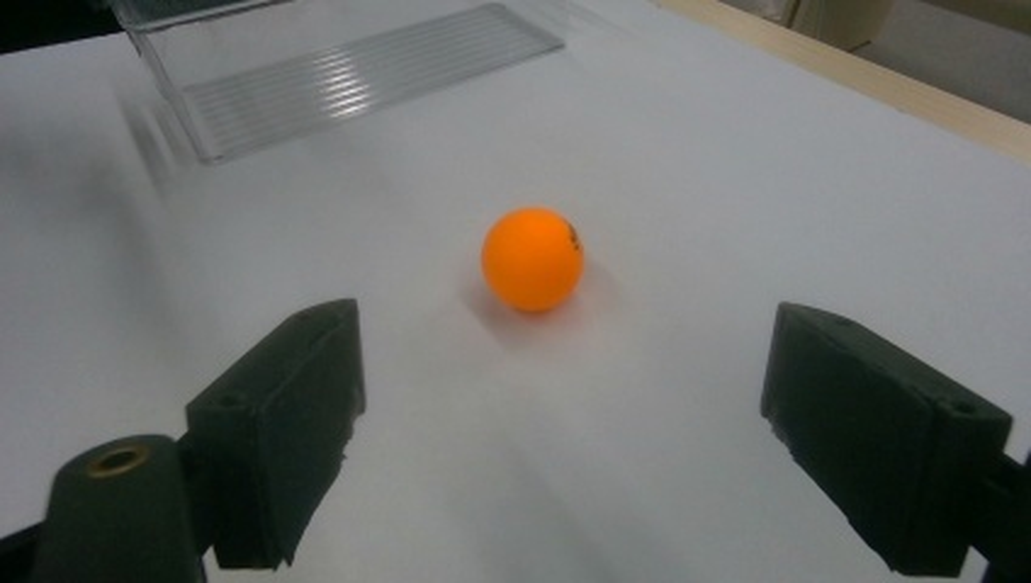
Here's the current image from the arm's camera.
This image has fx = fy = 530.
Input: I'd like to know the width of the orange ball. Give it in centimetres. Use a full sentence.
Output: Edge to edge, the orange ball spans 3.8 centimeters.
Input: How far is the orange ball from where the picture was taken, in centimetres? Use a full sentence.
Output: From where the picture was taken, the orange ball is about 19.6 centimeters away.
